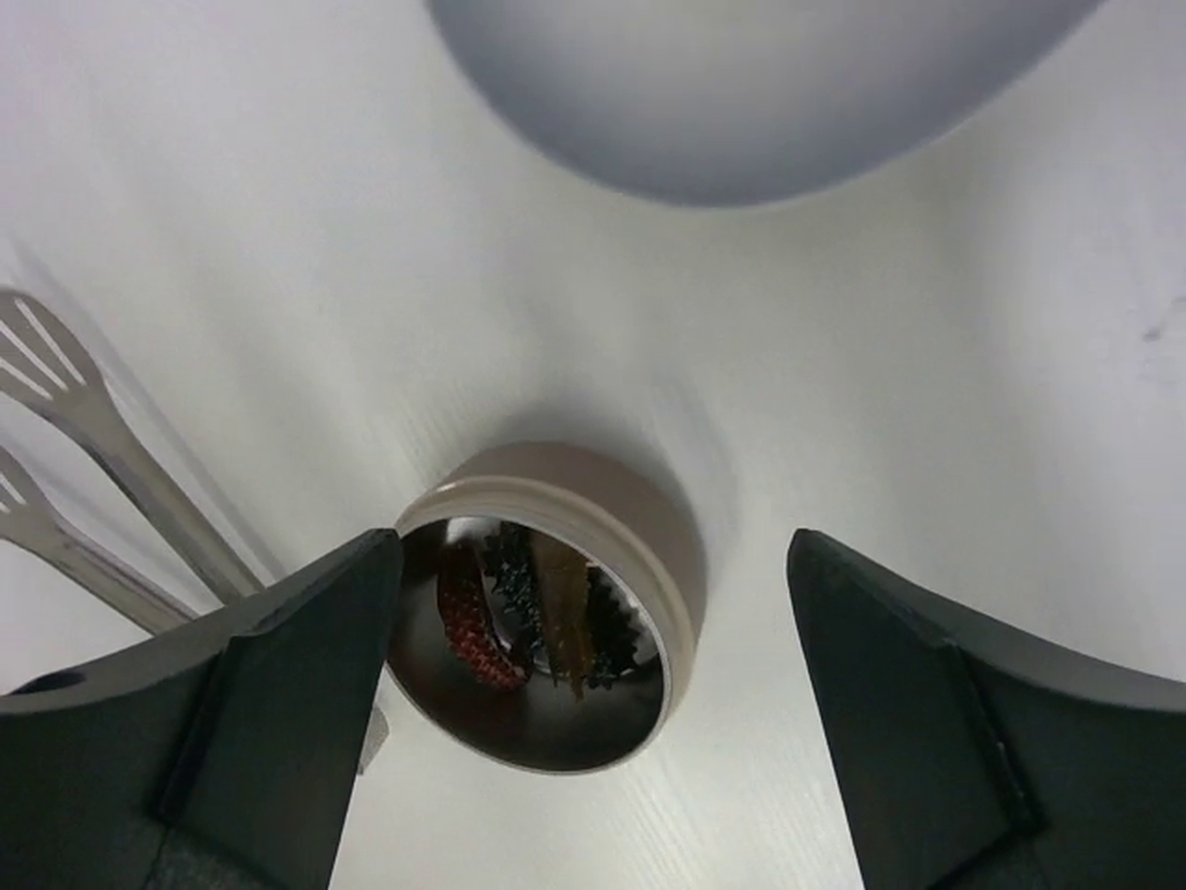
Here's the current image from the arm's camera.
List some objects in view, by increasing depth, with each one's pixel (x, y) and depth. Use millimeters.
1. gray bowl: [716, 102], 191 mm
2. red strawberry: [462, 605], 261 mm
3. gray slotted spatula: [45, 368], 306 mm
4. gray slotted spatula: [28, 520], 371 mm

